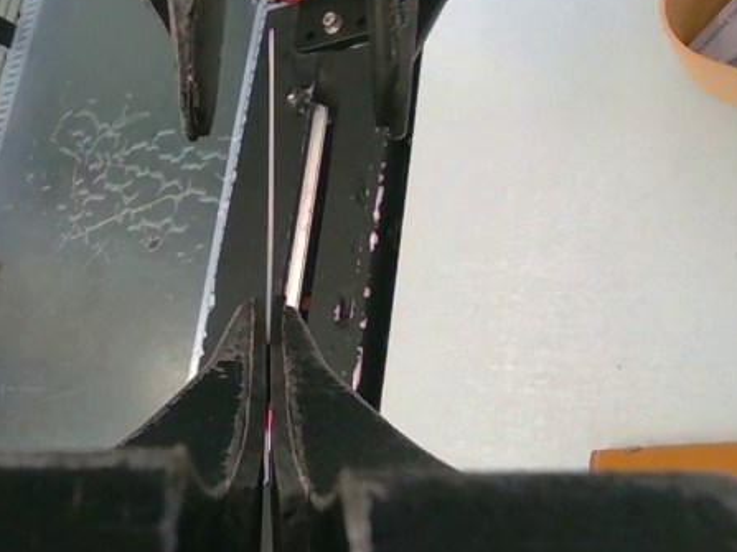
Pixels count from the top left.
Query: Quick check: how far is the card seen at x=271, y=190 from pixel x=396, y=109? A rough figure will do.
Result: It's about 329 mm.
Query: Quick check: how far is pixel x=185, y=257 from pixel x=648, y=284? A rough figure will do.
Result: It's about 294 mm.
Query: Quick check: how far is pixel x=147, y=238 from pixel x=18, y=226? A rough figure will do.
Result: It's about 188 mm.
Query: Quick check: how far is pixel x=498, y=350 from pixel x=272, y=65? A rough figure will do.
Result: It's about 261 mm.
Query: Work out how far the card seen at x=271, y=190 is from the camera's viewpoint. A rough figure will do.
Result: 458 mm, roughly.
